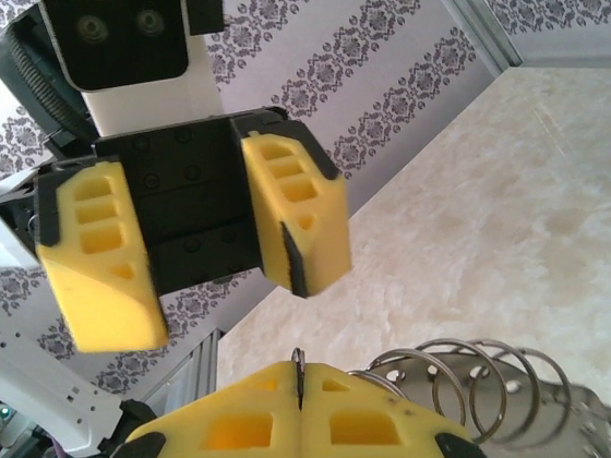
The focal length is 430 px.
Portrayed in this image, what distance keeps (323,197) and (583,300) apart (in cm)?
31.7

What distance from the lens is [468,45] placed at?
742mm

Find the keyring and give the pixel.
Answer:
[465, 377]

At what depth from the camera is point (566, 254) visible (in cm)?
38.9

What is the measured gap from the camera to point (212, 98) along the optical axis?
0.555 ft

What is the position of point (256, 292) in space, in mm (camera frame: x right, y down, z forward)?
(-95, 124, 841)

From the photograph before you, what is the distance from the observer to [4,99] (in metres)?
0.653

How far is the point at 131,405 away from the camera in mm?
543

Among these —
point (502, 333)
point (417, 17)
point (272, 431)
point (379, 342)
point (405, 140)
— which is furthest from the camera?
point (405, 140)

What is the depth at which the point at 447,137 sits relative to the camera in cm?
70.0

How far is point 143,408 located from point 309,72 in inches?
22.26

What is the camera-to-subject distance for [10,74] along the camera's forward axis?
0.216 meters

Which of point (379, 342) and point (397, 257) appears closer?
point (379, 342)

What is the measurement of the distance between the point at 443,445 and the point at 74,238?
0.332ft

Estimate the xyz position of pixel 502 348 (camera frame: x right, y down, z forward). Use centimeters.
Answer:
(16.7, 10.1, 36.5)

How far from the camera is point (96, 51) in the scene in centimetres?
14.3

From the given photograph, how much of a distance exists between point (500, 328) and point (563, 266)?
7.9 cm

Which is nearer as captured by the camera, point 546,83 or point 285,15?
point 546,83
